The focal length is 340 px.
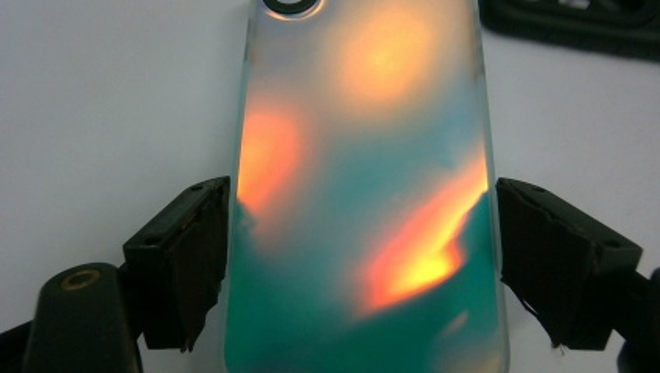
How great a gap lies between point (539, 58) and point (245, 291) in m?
0.137

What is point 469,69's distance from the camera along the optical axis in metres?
0.093

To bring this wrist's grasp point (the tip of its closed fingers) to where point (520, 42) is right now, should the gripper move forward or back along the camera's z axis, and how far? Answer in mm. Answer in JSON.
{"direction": "forward", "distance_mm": 20}

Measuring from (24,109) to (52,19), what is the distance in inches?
1.62

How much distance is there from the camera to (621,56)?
13.2 centimetres

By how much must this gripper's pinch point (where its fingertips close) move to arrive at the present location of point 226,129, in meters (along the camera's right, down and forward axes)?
(-0.047, -0.028, 0.007)

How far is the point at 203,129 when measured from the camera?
0.121m

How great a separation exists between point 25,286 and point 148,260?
76mm

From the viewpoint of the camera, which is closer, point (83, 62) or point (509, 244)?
point (509, 244)

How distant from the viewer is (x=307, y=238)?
3.20 inches

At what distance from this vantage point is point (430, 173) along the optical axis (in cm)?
8.5

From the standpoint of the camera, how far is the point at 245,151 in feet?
0.290

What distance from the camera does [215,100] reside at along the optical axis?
4.90 inches

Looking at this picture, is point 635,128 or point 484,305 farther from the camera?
point 635,128

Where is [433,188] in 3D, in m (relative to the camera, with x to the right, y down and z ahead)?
(0.026, 0.000, 0.084)

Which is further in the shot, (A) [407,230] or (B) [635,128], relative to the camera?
(B) [635,128]

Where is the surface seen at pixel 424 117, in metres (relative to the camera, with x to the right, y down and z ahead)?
(0.025, -0.018, 0.089)

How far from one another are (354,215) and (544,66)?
0.347 feet

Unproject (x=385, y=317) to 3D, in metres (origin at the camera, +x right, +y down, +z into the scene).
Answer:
(0.013, 0.030, 0.078)

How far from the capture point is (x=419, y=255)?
3.15 inches

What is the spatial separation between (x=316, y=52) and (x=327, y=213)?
4.6cm

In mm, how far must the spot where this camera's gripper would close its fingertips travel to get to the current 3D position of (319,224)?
34

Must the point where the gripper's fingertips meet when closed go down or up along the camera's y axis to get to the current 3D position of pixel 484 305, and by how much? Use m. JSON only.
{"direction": "down", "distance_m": 0.021}

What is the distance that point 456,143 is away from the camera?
0.087 meters

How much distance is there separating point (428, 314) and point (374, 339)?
0.014 m
